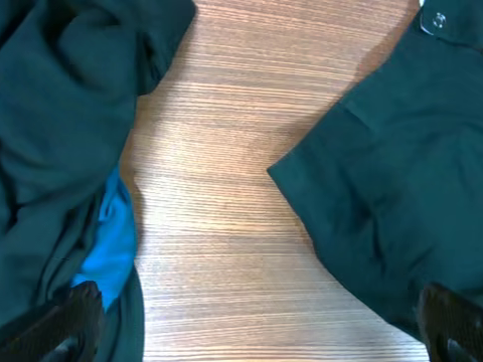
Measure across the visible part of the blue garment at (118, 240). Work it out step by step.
Physical span ≈ 3.6 cm
Edges: (96, 233), (136, 247)
Span in pixels = √((136 − 96)² + (247 − 233)²) = 42 px
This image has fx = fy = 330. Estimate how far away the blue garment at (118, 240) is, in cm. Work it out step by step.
Depth = focal length × physical span / span in pixels = 330 × 3.6 / 42 = 28.3 cm
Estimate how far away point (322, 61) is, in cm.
31.6
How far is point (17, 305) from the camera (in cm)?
22.3
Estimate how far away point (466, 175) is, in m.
0.358
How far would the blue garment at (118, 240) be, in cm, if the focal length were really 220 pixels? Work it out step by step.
Depth = focal length × physical span / span in pixels = 220 × 3.6 / 42 = 18.9 cm
